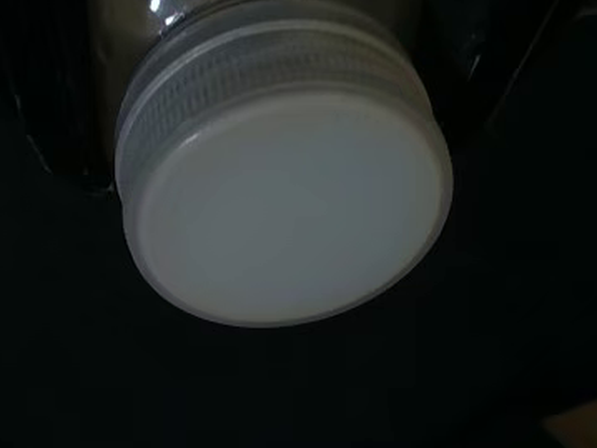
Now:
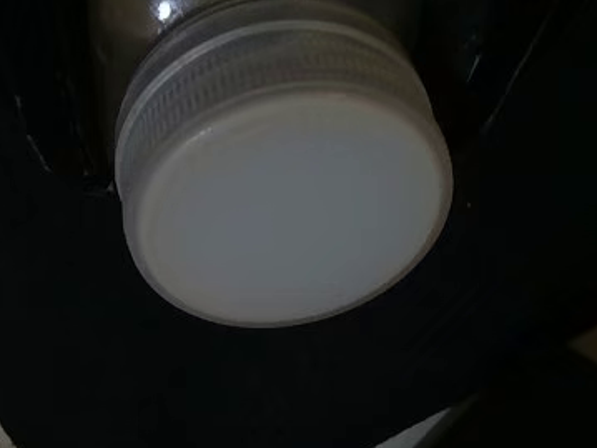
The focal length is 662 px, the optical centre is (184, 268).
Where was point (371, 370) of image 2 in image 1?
[342, 409]
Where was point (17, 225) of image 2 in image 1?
[22, 206]
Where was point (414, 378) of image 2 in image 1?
[383, 426]
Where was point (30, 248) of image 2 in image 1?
[31, 230]
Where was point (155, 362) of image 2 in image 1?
[131, 362]
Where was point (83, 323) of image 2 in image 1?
[69, 312]
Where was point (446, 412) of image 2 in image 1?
out of view
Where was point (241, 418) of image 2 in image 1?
[206, 433]
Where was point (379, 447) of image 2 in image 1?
out of view
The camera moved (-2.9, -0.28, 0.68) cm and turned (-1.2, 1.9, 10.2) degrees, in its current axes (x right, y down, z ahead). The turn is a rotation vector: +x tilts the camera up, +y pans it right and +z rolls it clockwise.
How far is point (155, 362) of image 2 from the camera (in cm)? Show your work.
Same point in image 1: (131, 362)
Lens distortion: small
With the camera's turn undone = (131, 362) rotated by (1.2, -1.9, -10.2) degrees = (125, 358)
Disparity in x = 125 - 155 = -30 px
Pixels from centre = 125 - 184 = -59 px
Depth = (focal length * move right - pixels from centre * move ahead) / disparity = (662 * (-2.9) - (-59) * 0.68) / (-30) = (-1919.8 - (-40.12)) / (-30) = -1879.68 / (-30) = 62.7 cm
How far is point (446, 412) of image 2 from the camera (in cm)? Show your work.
Same point in image 1: out of view, so can't triangulate
Depth ≈ 63.2 cm
